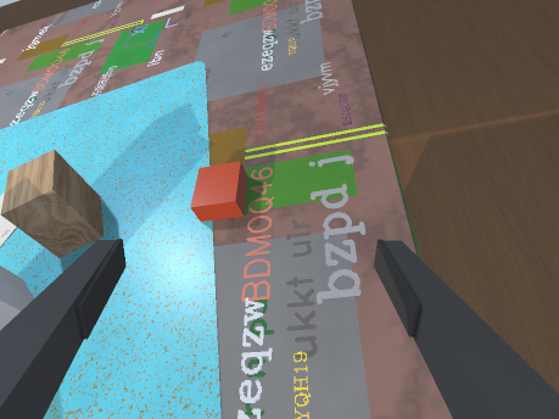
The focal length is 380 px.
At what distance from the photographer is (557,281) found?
1.057m

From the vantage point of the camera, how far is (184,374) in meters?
0.212

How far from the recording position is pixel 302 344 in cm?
20.6

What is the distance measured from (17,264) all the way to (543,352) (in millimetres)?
1118

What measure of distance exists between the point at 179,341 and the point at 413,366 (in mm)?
125

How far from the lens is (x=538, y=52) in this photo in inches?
62.02

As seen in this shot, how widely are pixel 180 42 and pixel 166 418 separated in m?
0.409

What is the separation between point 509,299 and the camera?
1062mm

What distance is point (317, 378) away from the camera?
0.194m

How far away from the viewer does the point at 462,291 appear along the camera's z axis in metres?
1.103

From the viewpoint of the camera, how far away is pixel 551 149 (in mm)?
1297

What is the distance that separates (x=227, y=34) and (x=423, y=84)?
1.421 m

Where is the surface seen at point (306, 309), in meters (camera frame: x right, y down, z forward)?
(0.014, 0.055, 0.216)

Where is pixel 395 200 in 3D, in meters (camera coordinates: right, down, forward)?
(0.072, -0.006, 0.243)

